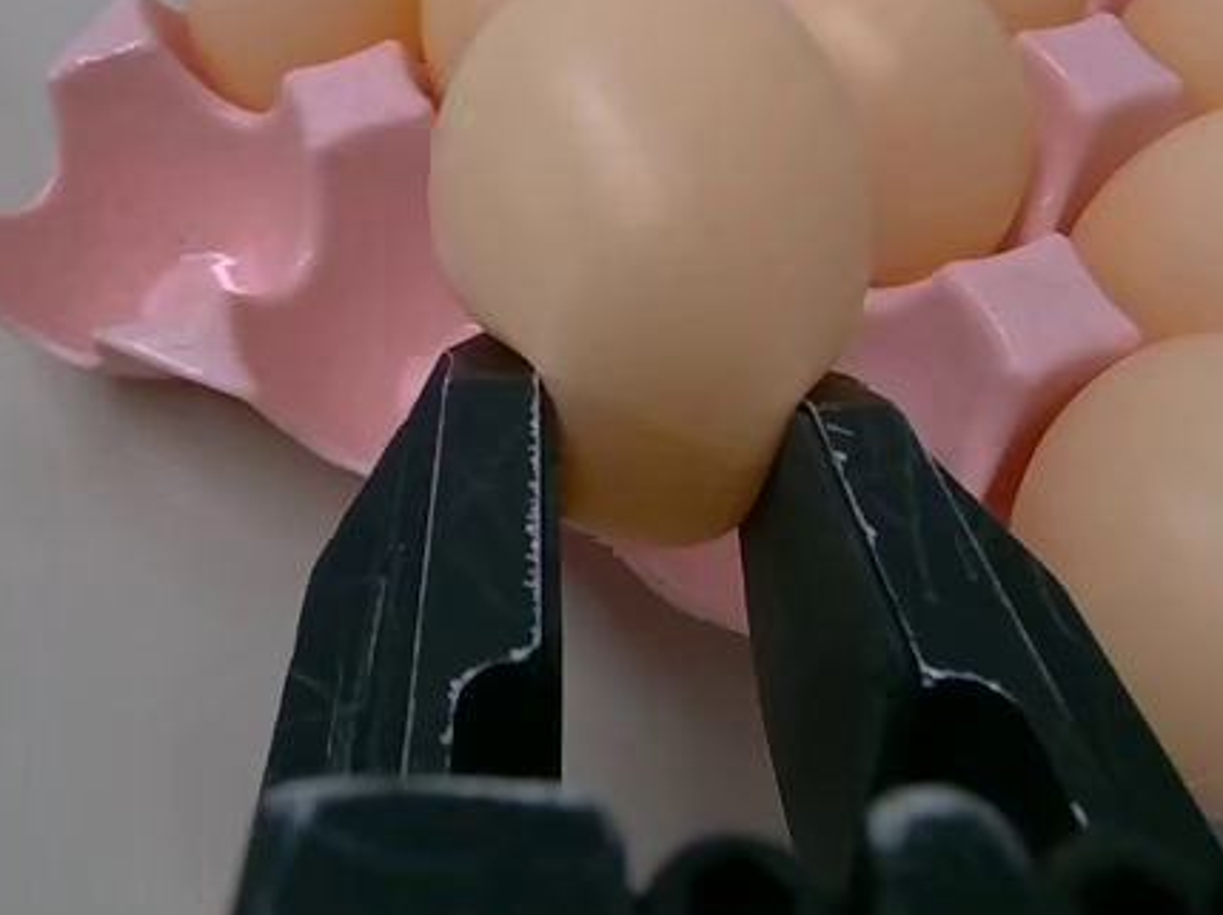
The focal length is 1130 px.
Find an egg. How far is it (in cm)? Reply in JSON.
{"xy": [654, 212], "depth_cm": 8.2}
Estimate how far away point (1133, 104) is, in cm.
15.8
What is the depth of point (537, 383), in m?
0.084
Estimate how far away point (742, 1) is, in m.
0.094
